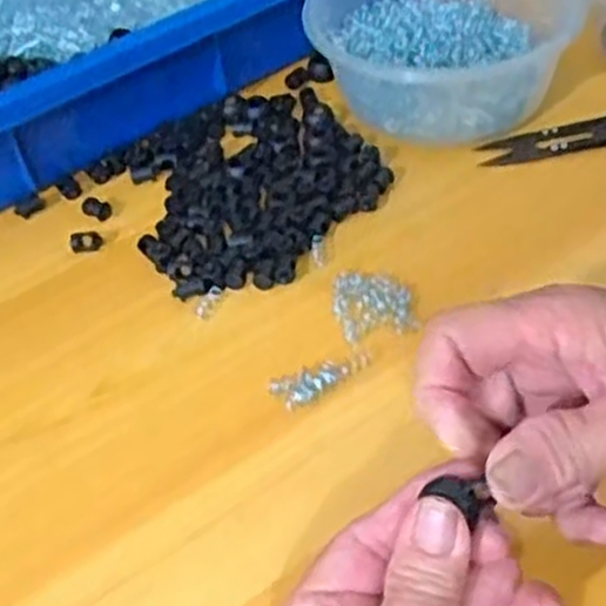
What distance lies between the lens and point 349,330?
39.4cm

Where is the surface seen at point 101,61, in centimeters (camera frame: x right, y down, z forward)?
(-10.2, -12.2, 47.0)

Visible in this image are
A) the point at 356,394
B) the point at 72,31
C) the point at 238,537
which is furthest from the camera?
the point at 72,31

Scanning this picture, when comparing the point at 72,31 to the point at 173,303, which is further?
the point at 72,31

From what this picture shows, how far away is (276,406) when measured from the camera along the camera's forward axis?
14.52 inches

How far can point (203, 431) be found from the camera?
36.7 centimetres

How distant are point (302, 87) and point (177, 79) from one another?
0.235ft

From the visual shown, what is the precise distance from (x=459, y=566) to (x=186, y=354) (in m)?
0.18

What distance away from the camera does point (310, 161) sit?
1.552 feet

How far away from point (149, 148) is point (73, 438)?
0.19 metres

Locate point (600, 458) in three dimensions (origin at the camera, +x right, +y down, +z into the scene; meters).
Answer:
(0.080, 0.042, 0.243)

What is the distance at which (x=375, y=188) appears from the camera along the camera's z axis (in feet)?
1.50

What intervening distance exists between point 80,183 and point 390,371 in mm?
215

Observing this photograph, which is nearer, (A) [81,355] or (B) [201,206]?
(A) [81,355]

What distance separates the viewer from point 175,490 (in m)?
0.35

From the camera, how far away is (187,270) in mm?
429

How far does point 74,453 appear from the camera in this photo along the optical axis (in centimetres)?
36.5

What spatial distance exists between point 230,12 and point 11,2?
0.17 metres

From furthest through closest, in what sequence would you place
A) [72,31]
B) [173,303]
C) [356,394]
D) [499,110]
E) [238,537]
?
[72,31] > [499,110] > [173,303] > [356,394] > [238,537]

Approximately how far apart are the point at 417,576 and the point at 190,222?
0.25m

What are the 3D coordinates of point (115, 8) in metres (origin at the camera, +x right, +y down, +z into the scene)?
(-0.114, -0.180, 0.569)

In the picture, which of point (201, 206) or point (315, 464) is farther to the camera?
point (201, 206)

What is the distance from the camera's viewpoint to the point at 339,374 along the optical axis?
0.38 m
